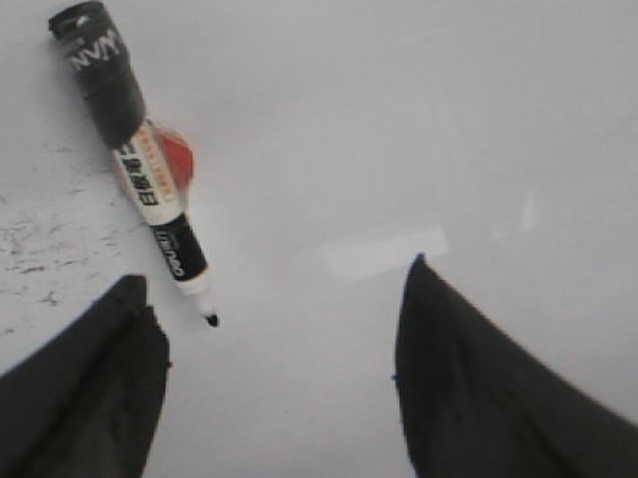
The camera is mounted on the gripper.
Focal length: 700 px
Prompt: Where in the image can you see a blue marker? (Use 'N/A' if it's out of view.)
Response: N/A

Prompt: Find a marker. Give the pixel, then the depth in inches. (Use 'N/A' if it's out of view.)
Response: [132, 157], 9.7 inches

Prompt: Checking: how far is the spot at [566, 349] from the spot at [92, 371]?
Response: Around 13.0 inches, point to point.

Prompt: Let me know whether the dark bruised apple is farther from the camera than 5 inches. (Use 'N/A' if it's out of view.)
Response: N/A

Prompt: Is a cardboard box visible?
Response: No.

